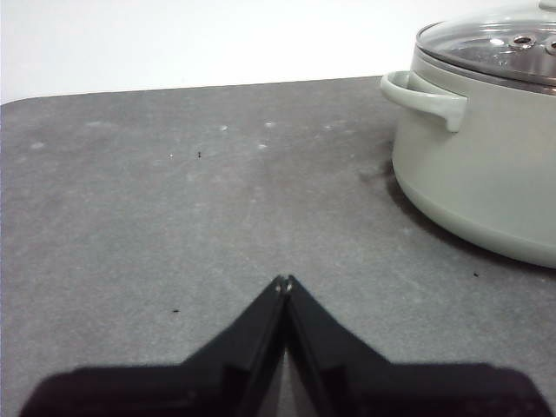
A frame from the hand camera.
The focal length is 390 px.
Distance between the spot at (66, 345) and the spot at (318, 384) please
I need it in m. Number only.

0.234

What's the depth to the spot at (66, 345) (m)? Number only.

0.251

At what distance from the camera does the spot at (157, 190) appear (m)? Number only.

0.406

